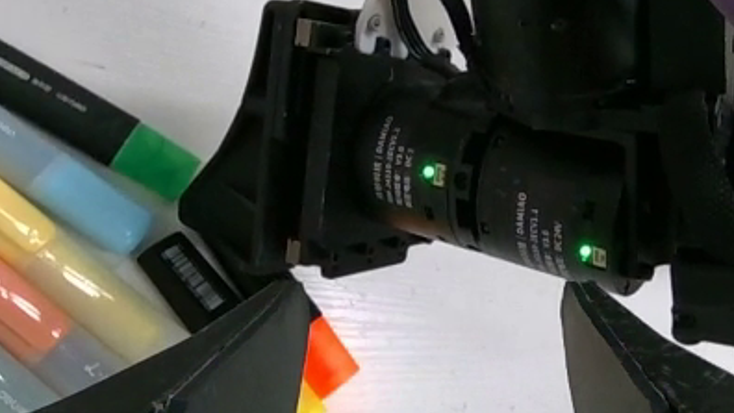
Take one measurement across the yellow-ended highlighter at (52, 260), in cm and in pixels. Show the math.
Actual span ≈ 2.1 cm
Edges: (35, 282), (70, 239)
Apparent span = √((70 - 35)² + (282 - 239)²) = 55 px
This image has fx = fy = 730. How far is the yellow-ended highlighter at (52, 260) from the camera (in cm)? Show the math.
Depth = focal length · actual span / apparent span = 730 · 2.1 / 55 = 27.9 cm
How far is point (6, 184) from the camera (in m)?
0.28
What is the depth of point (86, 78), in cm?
33.0
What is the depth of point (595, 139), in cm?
20.3
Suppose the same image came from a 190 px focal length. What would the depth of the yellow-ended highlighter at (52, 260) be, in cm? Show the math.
Depth = focal length · actual span / apparent span = 190 · 2.1 / 55 = 7.3 cm
